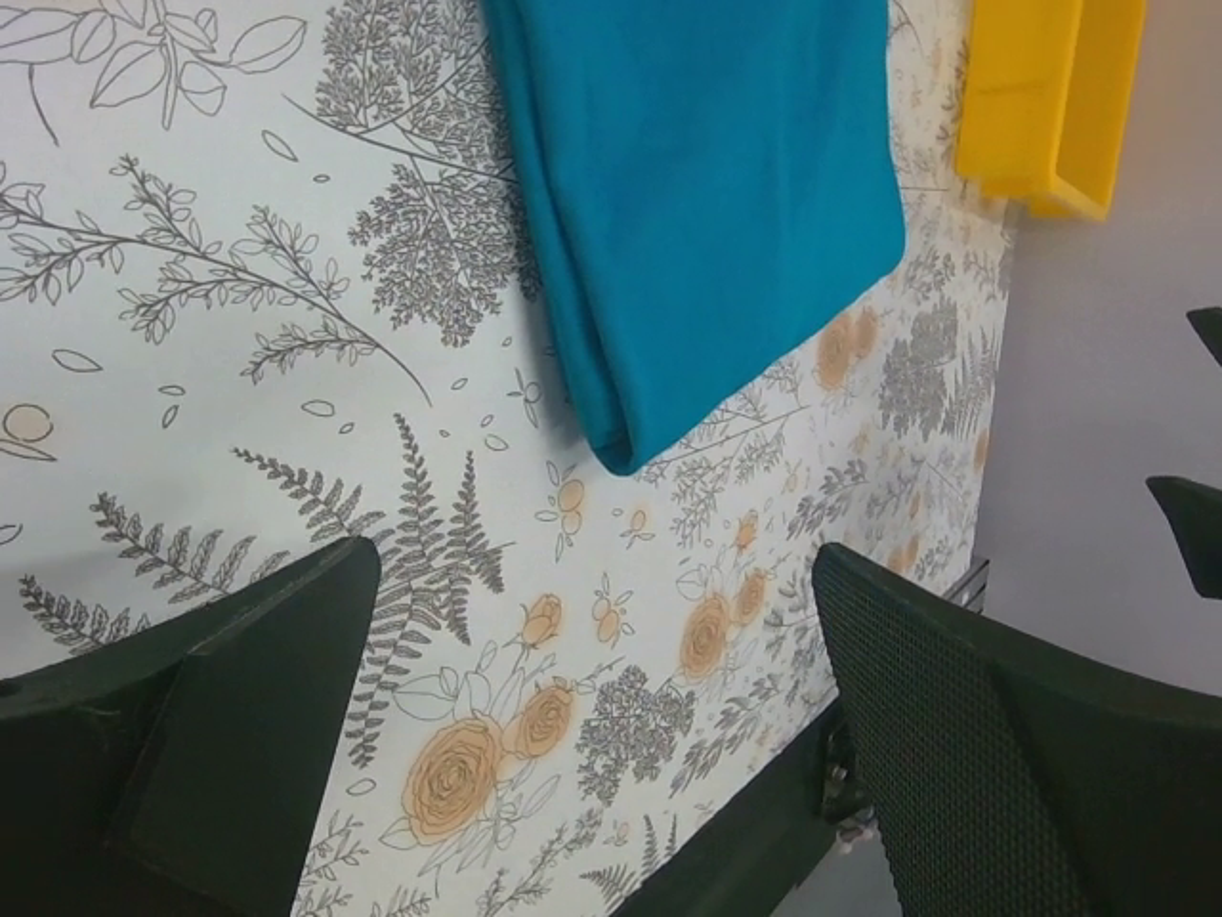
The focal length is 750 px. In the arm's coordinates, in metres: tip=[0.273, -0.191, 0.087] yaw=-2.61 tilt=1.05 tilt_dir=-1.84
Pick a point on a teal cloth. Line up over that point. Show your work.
Teal cloth: pixel (701, 144)
Where the gripper would land: (366, 491)
Offset right in the image ~ 0.109 m
Offset up in the image ~ 0.096 m
Image right, in the arm's axes = (cos(yaw), sin(yaw)) = (cos(-2.61), sin(-2.61)) = (-0.862, -0.507)
Image up, in the arm's axes = (-sin(yaw), cos(yaw)) = (0.507, -0.862)
Move = offset right * image right + offset up * image up = 0.109 * (-0.862, -0.507) + 0.096 * (0.507, -0.862) = (-0.045, -0.138) m
Target = tip + move = (0.273, -0.191) + (-0.045, -0.138) = (0.228, -0.329) m
Distance to move = sqrt((-0.045)**2 + (-0.138)**2) = 0.145 m
Lined up before the move (within 0.02 m)? 0.145 >= 0.02, so no
